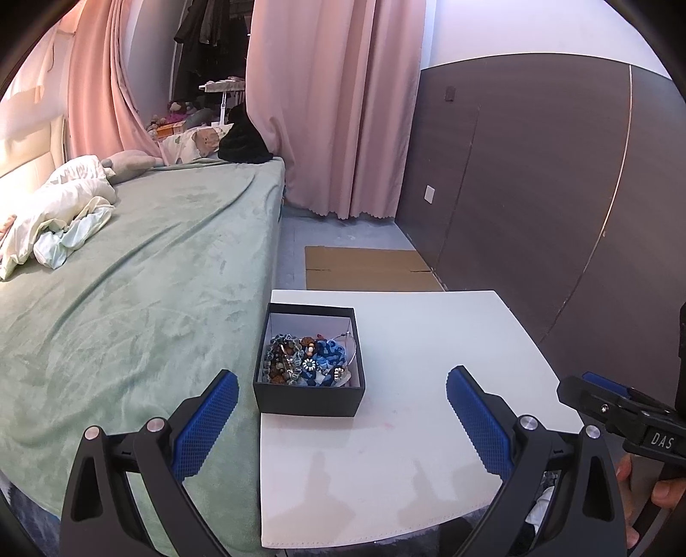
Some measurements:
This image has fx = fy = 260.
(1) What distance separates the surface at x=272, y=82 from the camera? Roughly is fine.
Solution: 106 centimetres.
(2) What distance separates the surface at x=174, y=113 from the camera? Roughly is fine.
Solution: 161 centimetres.
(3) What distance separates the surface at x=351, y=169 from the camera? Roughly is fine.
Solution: 152 centimetres.
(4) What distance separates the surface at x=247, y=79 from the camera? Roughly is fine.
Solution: 101 centimetres.
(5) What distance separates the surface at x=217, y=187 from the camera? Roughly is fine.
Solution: 87 centimetres.
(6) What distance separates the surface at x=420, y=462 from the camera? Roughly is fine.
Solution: 22 centimetres.
